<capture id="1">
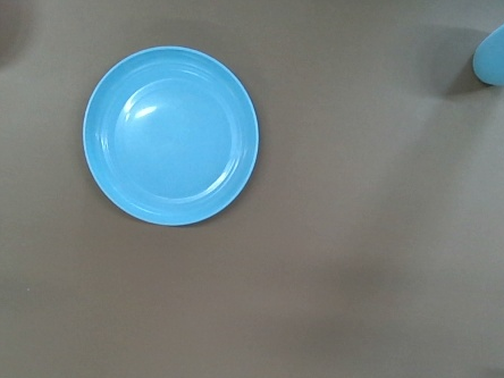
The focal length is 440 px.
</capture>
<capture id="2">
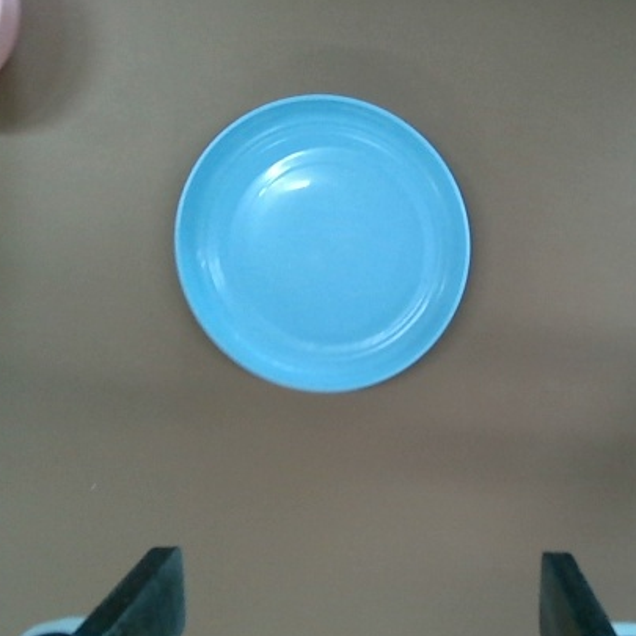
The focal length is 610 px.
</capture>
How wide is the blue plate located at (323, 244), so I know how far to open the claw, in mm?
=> 203
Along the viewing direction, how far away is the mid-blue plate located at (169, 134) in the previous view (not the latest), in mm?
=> 514
